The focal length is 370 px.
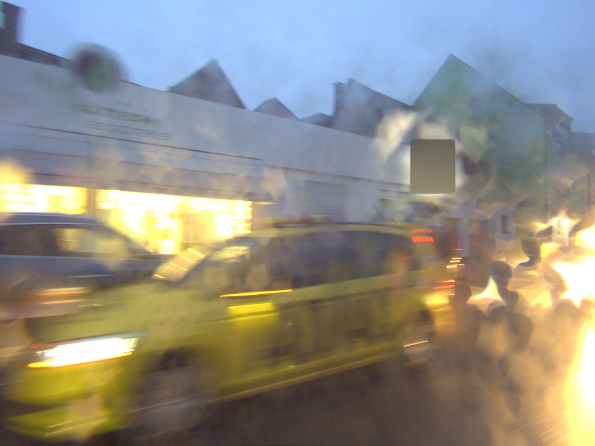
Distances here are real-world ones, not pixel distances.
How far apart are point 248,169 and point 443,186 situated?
10.5 m

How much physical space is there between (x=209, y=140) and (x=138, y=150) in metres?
2.13

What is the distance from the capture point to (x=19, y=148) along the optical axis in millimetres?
6685

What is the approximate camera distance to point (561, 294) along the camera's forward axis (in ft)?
27.4

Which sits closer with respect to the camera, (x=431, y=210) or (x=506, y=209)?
(x=431, y=210)

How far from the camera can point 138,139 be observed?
873 centimetres

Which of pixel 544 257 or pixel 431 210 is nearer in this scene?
pixel 431 210

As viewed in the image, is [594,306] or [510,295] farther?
[510,295]

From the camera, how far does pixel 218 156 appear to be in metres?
9.47

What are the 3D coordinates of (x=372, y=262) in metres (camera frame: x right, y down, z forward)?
(0.81, 0.41, 4.05)

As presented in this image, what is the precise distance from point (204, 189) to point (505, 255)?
58.5 feet

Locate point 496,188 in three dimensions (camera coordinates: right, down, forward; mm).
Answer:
(5611, -941, 10629)

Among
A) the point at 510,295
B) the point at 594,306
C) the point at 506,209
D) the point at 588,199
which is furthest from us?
the point at 588,199

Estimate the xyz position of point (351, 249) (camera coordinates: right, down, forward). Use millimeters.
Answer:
(575, 269, 3947)

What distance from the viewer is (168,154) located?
847 centimetres

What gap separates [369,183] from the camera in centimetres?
1331

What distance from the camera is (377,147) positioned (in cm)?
1349

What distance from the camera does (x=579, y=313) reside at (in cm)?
807

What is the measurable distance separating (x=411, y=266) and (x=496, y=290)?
6.30 metres

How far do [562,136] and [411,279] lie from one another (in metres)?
28.0

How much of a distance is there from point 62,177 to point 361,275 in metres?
6.28

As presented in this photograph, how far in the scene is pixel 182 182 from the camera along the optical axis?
8351 millimetres

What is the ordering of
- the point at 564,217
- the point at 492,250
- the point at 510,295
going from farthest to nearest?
the point at 564,217 > the point at 492,250 > the point at 510,295
